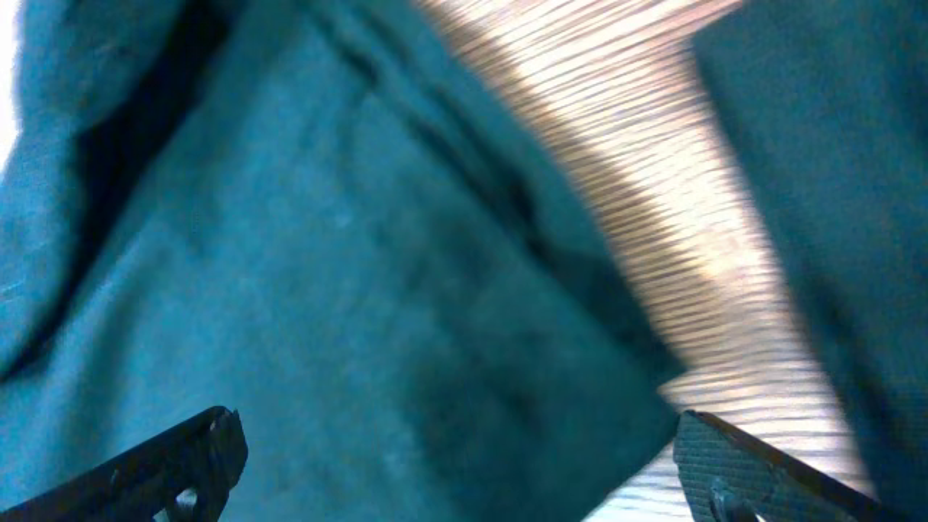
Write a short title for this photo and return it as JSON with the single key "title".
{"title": "Teal Fabric Between Two Gripper Fingers"}

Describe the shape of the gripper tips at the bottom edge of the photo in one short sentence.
The gripper tips are elongated with rounded ends.

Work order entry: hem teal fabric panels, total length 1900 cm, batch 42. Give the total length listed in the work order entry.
1900 cm

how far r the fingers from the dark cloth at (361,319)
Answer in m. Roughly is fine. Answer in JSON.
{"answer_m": 0.07}

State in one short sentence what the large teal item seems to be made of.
It seems to be made of soft woven or knitted fabric.

